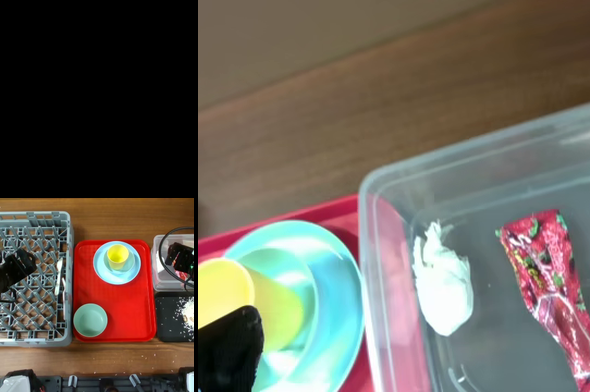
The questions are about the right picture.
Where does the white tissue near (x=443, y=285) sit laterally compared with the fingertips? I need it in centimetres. Maybe 0.9 centimetres right.
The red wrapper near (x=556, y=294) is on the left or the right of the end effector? Right, that's it.
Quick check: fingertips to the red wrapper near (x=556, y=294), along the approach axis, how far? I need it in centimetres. That'd be 14.4 centimetres.
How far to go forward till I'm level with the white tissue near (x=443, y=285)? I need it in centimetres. Something like 15.0 centimetres.
